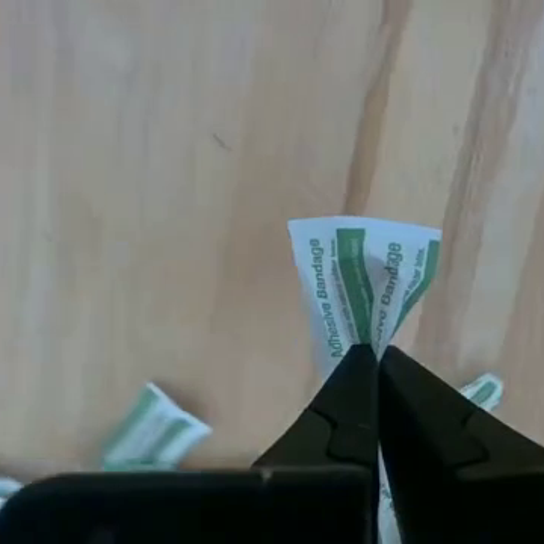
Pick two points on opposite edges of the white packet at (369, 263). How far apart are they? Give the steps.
True size ~ 2.8 cm
Opposite edges: (361, 218), (386, 344)
Size in the image = sqrt((386 - 361)**2 + (344 - 218)**2) = 128 px
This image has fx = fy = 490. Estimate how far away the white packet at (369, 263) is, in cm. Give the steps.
Distance = focal length * true size / size in the image = 490 * 2.8 / 128 = 10.7 cm
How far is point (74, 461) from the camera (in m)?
0.206
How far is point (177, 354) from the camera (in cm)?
20.6
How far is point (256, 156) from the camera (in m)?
0.195
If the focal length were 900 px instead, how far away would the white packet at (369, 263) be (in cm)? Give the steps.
Distance = focal length * true size / size in the image = 900 * 2.8 / 128 = 19.7 cm
